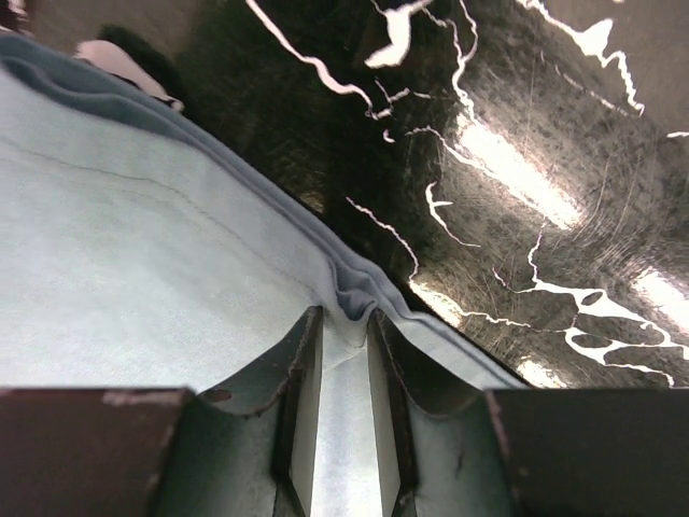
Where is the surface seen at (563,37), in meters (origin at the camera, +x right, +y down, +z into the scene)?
(0.054, -0.057, 0.105)

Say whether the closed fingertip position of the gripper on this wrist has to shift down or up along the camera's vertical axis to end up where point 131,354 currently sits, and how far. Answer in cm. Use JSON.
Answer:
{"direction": "down", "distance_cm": 2.0}

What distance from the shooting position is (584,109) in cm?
11.4

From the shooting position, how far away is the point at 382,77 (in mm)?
114

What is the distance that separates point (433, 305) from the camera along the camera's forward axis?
0.498 feet

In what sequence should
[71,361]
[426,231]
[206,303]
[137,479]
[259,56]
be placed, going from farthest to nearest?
[71,361] > [206,303] > [426,231] > [259,56] > [137,479]

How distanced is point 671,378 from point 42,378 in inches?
10.40

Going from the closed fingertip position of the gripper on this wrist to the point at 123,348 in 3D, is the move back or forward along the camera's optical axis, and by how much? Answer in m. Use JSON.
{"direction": "forward", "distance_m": 0.029}

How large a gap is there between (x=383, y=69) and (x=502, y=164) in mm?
44

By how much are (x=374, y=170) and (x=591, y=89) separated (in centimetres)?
6.2

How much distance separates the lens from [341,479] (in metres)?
0.21

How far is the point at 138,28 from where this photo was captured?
0.11m

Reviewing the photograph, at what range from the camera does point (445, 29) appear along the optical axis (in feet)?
0.35

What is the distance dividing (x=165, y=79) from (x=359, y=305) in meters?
0.09

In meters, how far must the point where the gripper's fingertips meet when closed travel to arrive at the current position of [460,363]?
0.05

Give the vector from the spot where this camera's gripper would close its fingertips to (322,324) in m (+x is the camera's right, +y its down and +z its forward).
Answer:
(-0.008, 0.003, 0.006)

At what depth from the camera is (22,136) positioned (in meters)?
0.13

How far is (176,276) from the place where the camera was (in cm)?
15.6

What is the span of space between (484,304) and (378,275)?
40mm

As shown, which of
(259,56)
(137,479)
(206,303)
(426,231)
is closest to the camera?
(137,479)

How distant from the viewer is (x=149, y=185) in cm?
13.6

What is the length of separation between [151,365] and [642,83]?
0.20 meters

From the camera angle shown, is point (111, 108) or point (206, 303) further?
point (206, 303)

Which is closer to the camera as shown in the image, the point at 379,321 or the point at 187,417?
the point at 187,417

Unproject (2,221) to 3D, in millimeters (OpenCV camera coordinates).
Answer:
(-120, -15, 145)

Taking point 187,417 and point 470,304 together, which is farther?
point 470,304

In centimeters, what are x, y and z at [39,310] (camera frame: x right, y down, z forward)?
(-12.6, 1.9, 16.9)
